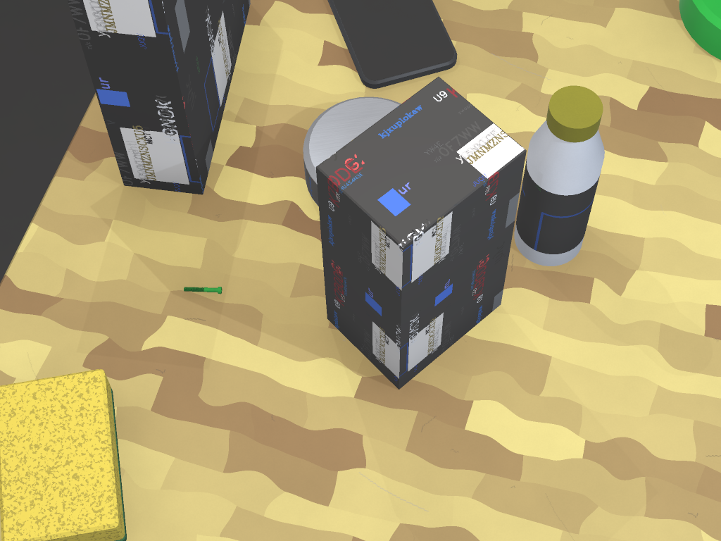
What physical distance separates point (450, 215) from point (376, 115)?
0.207m

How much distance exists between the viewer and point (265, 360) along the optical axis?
31.55 inches

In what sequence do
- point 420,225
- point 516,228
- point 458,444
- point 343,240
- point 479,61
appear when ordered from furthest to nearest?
point 479,61, point 516,228, point 458,444, point 343,240, point 420,225

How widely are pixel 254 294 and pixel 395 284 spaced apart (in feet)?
0.538

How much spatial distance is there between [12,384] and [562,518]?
329mm

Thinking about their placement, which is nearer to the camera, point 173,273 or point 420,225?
point 420,225

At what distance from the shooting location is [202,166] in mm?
850

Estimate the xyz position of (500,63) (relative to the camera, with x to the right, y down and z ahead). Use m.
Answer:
(0.098, -0.145, 0.916)

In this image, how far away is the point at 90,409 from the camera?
2.473ft

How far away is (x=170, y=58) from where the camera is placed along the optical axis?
0.741m

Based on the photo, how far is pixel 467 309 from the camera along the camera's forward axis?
779 mm

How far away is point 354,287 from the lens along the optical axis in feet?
2.420

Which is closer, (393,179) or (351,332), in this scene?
(393,179)

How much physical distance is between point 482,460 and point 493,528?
4.2 cm

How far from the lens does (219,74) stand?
868 millimetres

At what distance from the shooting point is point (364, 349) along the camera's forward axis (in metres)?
0.793

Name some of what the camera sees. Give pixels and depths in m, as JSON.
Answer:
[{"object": "bottle", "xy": [560, 178], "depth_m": 0.749}]

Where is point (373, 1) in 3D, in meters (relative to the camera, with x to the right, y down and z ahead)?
(0.009, -0.194, 0.936)
